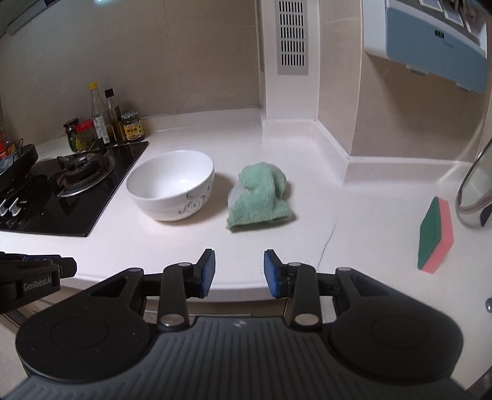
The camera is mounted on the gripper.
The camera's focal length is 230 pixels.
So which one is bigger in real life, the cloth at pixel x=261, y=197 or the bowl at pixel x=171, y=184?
bowl

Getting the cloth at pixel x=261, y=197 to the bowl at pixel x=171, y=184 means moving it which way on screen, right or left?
left

